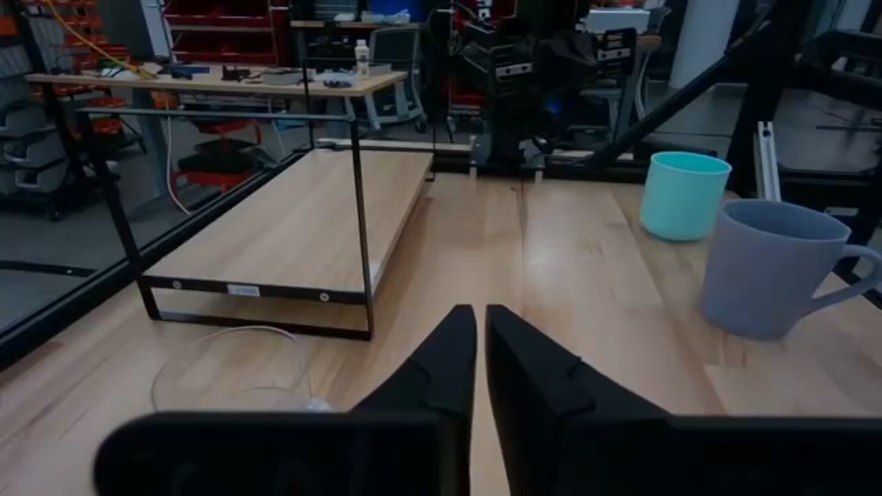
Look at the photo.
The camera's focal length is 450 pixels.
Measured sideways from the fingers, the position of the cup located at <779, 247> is 24.9 centimeters right.
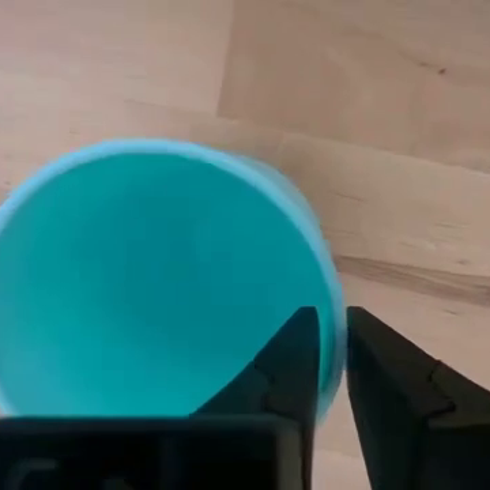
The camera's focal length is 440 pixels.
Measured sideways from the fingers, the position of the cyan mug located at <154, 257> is 6.1 centimeters left.
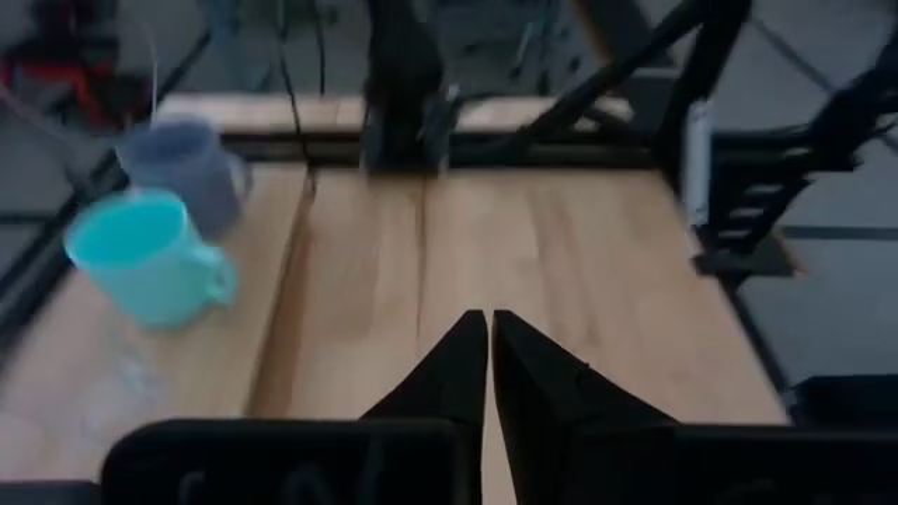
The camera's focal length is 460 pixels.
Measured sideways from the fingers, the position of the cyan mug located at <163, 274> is 23.2 centimeters left.
